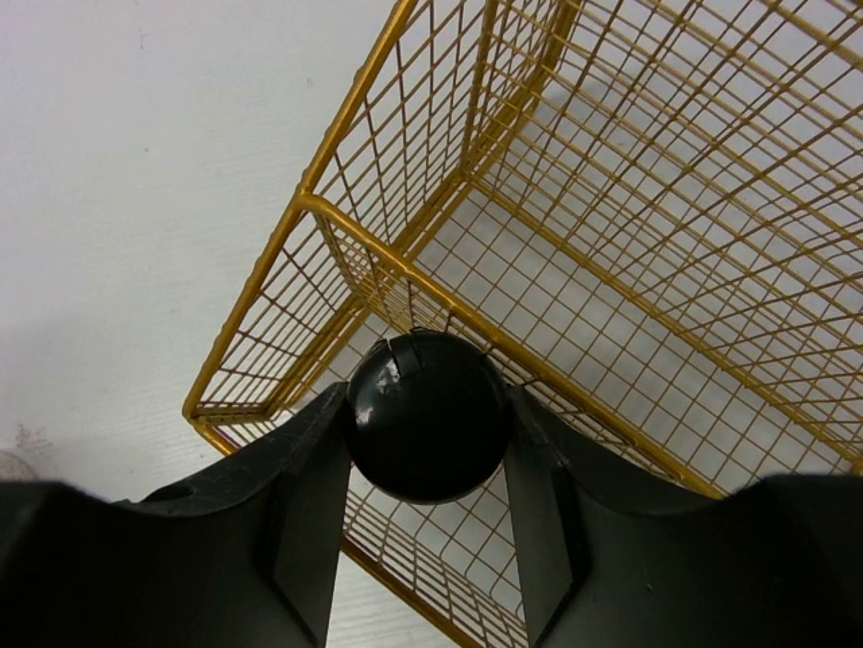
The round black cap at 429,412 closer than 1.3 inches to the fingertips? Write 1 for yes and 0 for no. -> 1
